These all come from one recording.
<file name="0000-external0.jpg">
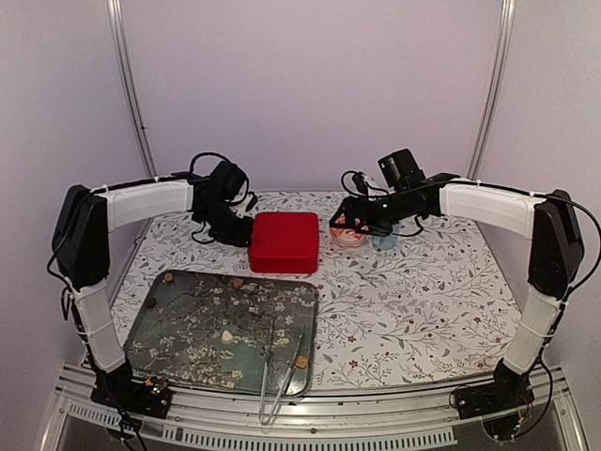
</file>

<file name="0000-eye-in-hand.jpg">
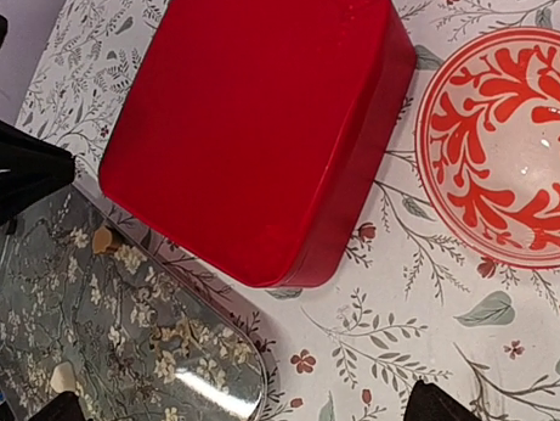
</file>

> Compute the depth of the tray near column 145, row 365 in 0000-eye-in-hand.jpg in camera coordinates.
12.5 inches
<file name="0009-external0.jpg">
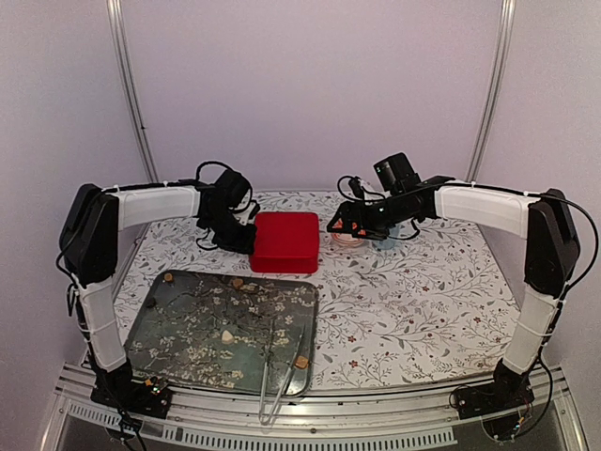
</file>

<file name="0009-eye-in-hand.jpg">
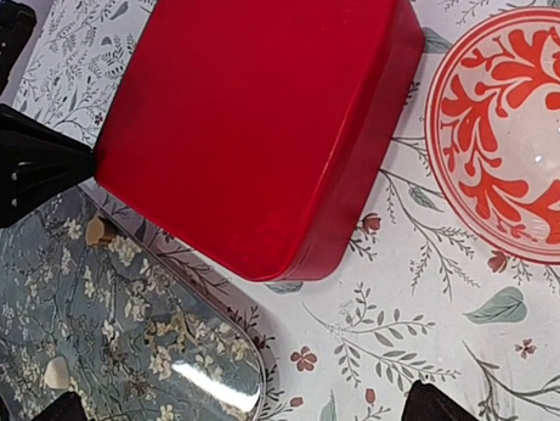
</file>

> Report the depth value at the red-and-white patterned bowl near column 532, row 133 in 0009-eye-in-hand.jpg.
7.4 inches
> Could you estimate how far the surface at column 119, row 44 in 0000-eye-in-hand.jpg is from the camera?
16.8 inches
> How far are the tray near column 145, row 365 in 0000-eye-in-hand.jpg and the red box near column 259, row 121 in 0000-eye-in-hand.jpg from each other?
8.9 inches
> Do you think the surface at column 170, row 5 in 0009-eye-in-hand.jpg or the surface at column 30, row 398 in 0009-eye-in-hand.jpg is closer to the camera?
the surface at column 170, row 5 in 0009-eye-in-hand.jpg
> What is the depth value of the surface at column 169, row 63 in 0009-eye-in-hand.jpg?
10.0 inches
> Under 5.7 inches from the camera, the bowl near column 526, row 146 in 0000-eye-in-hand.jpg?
no
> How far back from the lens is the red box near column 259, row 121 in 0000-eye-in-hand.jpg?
9.0 inches
